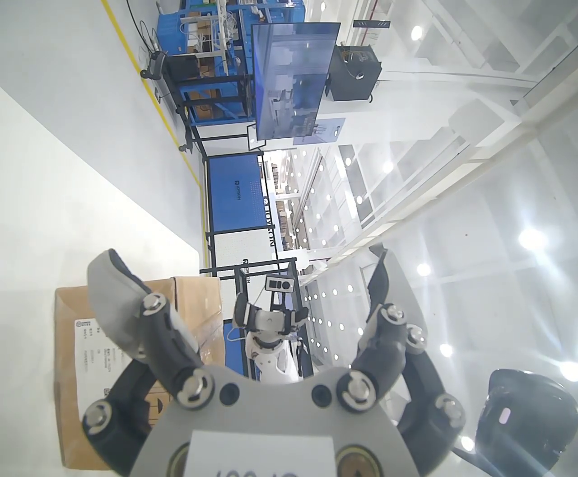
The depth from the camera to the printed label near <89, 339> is 0.3 m.
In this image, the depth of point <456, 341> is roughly 4.0 m.
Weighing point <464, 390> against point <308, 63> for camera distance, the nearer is point <308, 63>.
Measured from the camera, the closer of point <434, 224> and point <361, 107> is point <361, 107>.
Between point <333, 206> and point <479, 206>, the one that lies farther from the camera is point <333, 206>.
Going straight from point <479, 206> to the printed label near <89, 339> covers 5.7 m.
